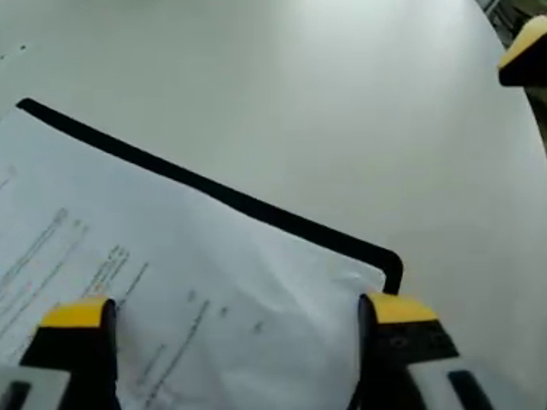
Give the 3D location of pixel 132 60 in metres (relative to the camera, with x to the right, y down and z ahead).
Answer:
(-0.127, -0.129, 0.234)

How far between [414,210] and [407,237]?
0.02m

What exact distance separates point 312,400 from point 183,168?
139mm

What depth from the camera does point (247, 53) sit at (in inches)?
9.73

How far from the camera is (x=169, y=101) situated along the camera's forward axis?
0.674 ft

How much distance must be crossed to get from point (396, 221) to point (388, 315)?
82mm

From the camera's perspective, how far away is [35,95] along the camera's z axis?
20.3 cm

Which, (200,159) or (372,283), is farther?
(200,159)

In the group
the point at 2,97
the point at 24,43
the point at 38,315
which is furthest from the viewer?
the point at 24,43

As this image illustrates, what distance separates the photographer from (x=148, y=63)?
232 millimetres

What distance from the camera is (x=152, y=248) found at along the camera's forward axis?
136 millimetres

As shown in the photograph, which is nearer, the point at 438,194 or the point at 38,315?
the point at 38,315

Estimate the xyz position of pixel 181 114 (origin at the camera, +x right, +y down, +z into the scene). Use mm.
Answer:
(-63, -62, 198)

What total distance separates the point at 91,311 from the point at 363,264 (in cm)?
11.8

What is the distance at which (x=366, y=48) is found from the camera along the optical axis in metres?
0.27

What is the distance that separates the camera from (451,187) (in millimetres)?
183

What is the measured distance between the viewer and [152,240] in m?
0.14

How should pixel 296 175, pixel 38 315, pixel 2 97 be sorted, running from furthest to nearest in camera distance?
1. pixel 2 97
2. pixel 296 175
3. pixel 38 315

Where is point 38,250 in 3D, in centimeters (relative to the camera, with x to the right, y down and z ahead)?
(-12.1, 2.9, 12.7)

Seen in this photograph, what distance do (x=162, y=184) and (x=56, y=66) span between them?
0.702 ft

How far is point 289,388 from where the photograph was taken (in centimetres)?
10.6

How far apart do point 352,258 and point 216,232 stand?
6.6 centimetres
